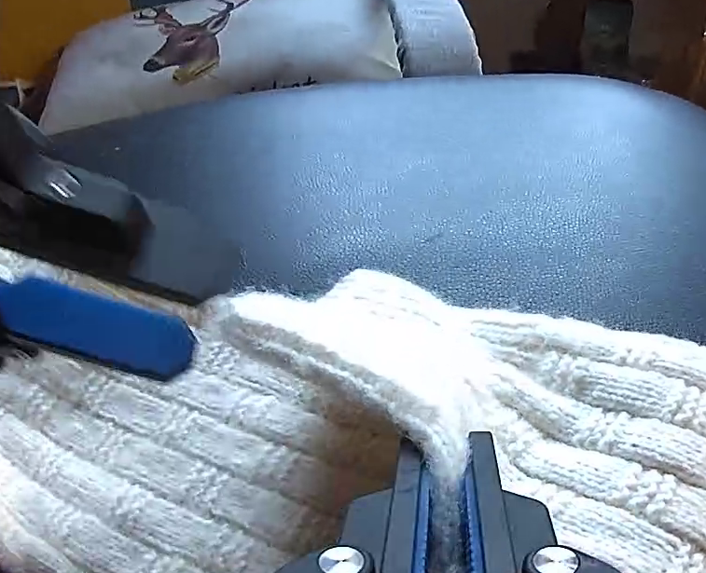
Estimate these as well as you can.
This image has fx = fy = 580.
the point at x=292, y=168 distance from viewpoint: 0.322 m
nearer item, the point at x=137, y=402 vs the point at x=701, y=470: the point at x=701, y=470
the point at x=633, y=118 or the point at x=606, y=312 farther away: the point at x=633, y=118
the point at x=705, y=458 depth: 0.133 m
